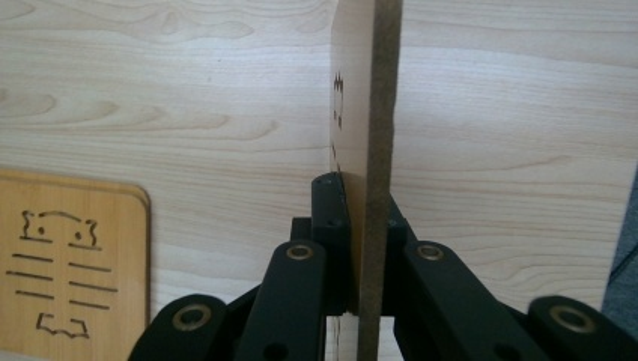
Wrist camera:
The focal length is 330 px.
Query: I need to know if pixel (543, 173) is closer than 50 cm to the camera.
A: No B: Yes
Result: B
Query: is pixel (77, 274) further away than 40 cm from cam
A: No B: Yes
Result: A
Query: What's the distance between pixel (543, 173) and pixel (533, 41)?
A: 7.7 cm B: 15.8 cm
Result: A
Query: From the camera, how far is pixel (316, 101)?
A: 9.7 cm B: 20.9 cm
Result: B
Query: is pixel (310, 282) further away than 8 cm from cam
A: Yes B: No
Result: B
Query: Does the gap between the lens and pixel (533, 41) exceed 8 cm?
A: No B: Yes
Result: B
Query: Is the distance from the camera to pixel (244, 142) greater than the distance to pixel (397, 269)?
A: Yes B: No
Result: A
